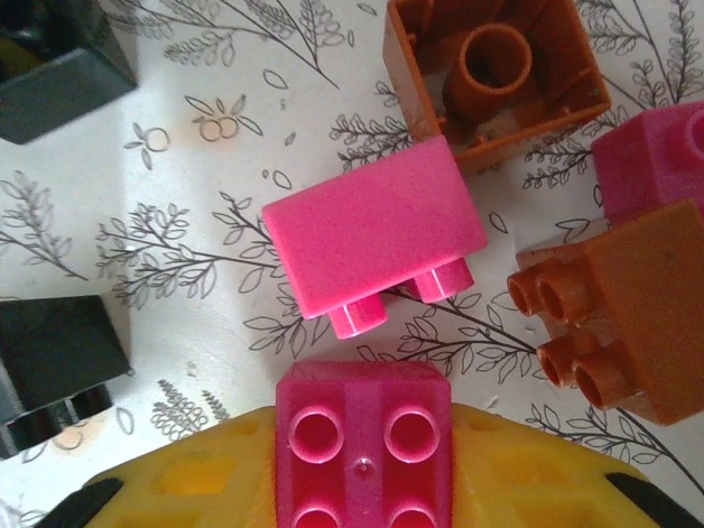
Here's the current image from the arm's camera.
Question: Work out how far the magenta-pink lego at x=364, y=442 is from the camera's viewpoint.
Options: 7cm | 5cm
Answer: 7cm

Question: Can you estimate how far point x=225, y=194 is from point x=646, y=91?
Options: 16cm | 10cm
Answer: 10cm

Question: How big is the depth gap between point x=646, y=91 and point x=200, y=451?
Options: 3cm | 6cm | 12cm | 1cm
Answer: 3cm

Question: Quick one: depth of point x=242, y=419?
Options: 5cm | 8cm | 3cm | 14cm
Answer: 8cm

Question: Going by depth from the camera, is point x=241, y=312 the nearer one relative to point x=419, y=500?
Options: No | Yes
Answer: No

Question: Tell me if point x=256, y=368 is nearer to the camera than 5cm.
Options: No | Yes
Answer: No

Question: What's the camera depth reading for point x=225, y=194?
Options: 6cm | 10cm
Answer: 10cm

